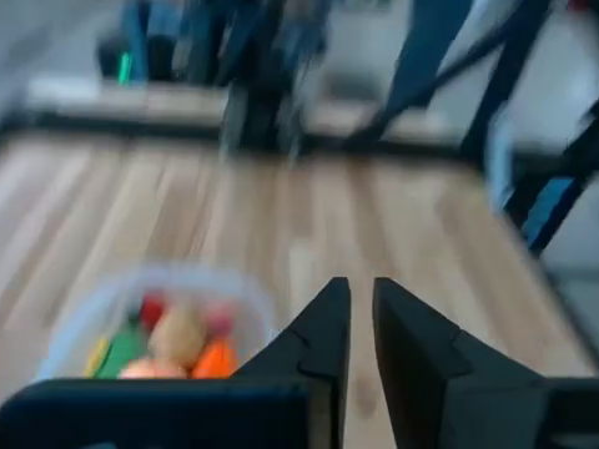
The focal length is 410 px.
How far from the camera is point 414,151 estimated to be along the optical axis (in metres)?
0.68

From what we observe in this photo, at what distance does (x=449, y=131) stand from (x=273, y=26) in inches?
15.92

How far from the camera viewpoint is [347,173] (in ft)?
2.08

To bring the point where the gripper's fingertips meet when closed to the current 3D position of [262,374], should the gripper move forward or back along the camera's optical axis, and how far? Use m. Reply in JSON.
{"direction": "back", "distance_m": 0.048}

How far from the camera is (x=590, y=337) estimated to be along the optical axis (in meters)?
0.42

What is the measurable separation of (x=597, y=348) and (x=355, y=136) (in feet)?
1.46

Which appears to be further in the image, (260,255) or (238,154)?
(238,154)

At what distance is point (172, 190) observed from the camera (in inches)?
22.30

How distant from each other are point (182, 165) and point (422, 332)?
583mm

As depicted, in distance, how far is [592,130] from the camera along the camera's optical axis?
666 mm

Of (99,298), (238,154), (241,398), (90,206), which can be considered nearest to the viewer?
(241,398)

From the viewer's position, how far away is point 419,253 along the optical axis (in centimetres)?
51.0

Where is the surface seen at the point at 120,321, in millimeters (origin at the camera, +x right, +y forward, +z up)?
(-176, 413, -96)

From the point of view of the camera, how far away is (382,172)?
645mm

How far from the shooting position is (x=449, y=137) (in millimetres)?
705

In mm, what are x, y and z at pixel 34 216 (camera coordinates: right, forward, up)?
(-316, 506, 10)

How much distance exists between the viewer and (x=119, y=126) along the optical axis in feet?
2.15

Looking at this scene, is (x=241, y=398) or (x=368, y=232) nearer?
(x=241, y=398)

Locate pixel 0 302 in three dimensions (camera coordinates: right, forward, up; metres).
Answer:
(-0.288, 0.411, -0.076)

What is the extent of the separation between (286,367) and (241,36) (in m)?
0.47

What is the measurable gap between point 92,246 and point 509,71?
23.89 inches

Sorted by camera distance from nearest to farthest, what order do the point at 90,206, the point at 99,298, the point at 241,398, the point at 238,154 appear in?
the point at 241,398 → the point at 99,298 → the point at 90,206 → the point at 238,154

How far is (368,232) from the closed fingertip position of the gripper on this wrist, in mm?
431

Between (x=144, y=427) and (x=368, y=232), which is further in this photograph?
(x=368, y=232)

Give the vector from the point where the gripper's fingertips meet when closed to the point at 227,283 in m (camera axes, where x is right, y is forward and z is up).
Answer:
(-0.097, 0.342, -0.045)

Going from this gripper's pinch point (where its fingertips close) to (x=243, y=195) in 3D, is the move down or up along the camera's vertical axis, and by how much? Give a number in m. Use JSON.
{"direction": "up", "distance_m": 0.061}

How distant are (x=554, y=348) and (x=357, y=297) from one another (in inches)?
8.70
